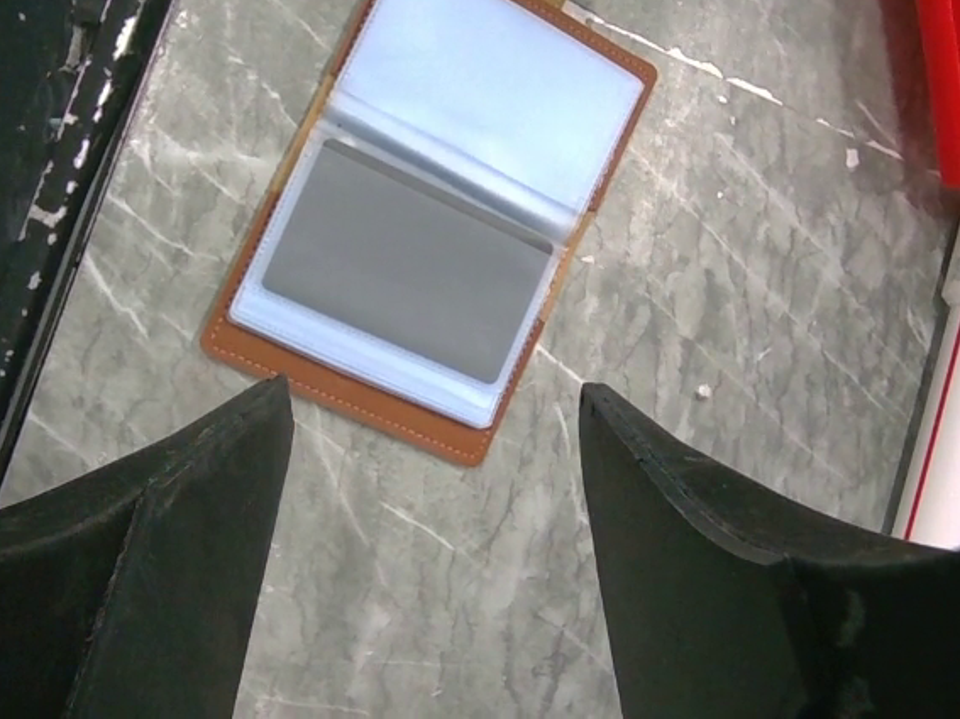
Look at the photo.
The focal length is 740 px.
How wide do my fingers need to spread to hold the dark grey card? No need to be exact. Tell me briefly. Width-wise, the dark grey card comes in at 2 inches.
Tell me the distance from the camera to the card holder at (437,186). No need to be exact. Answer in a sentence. In this image, the depth of the card holder at (437,186) is roughly 10 inches.
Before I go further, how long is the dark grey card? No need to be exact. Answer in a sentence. Measured along its longest side, the dark grey card is about 3 inches.
